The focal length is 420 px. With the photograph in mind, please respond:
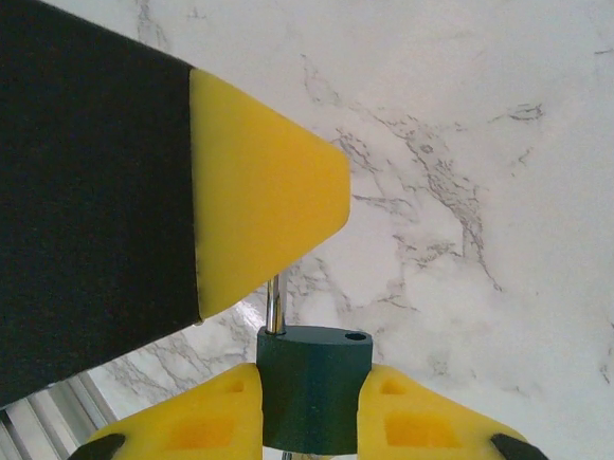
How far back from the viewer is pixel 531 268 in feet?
0.579

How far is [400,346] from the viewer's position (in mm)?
194

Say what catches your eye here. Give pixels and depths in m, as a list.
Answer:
- dark green padlock (311, 391): 0.085 m

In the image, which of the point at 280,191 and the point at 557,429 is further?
the point at 557,429

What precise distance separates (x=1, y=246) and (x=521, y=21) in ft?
0.700

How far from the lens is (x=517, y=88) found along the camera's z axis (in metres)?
0.184

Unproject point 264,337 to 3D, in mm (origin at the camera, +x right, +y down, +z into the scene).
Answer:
(-9, 23, 89)

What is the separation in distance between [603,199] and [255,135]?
0.550ft

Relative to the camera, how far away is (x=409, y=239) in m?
0.197

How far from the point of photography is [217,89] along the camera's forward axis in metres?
0.058

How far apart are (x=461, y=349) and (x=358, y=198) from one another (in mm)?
85

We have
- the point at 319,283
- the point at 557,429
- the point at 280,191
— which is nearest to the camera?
the point at 280,191

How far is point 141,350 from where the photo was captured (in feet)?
0.821

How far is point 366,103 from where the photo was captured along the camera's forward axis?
210 mm

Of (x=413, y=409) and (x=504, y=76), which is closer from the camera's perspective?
(x=413, y=409)

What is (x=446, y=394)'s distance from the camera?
185mm

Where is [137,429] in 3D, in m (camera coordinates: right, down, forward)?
(-0.027, 0.032, 0.065)

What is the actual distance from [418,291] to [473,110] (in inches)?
3.43
